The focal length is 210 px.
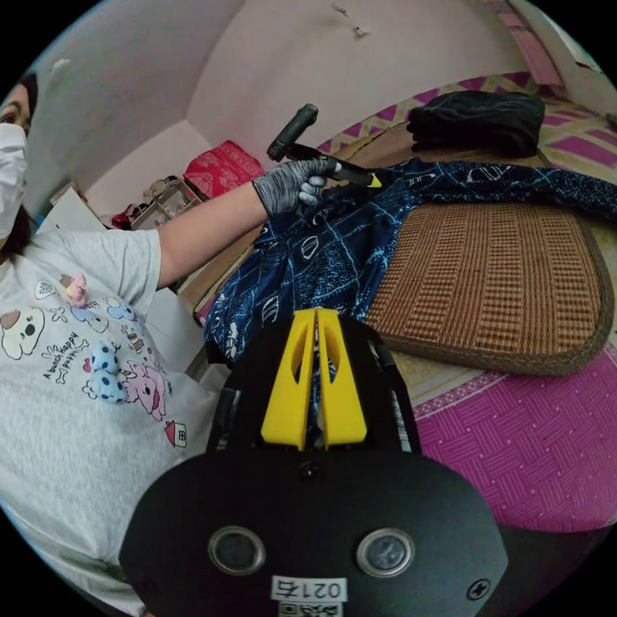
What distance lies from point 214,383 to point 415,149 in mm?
1050

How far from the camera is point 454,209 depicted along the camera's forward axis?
26.0 centimetres

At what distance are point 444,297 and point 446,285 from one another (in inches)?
0.64

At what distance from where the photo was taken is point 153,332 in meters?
2.215

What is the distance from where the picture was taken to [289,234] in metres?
0.645

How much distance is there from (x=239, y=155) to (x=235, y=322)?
328.4 centimetres

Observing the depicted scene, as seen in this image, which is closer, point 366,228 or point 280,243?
point 366,228

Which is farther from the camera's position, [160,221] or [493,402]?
[160,221]

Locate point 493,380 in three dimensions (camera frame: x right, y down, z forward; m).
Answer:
(0.155, 0.060, 0.127)

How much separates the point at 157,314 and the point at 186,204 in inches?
67.17

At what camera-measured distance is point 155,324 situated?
7.364ft

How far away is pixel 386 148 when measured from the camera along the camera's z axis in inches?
31.65

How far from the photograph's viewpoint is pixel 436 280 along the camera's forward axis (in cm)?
21.6

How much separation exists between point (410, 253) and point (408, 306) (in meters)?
0.094

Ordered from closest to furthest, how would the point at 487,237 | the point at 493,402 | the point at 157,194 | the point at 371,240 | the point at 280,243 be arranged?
the point at 493,402 → the point at 487,237 → the point at 371,240 → the point at 280,243 → the point at 157,194

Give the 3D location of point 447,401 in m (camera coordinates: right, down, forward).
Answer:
(0.120, 0.080, 0.146)

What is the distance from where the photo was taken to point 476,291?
0.172 meters

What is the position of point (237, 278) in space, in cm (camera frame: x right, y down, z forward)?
(-24.4, -10.2, 68.7)

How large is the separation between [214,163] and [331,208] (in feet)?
9.953

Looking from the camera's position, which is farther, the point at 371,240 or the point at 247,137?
the point at 247,137

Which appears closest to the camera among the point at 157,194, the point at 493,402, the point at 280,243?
the point at 493,402

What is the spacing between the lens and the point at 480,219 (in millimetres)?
215

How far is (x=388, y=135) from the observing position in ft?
3.485
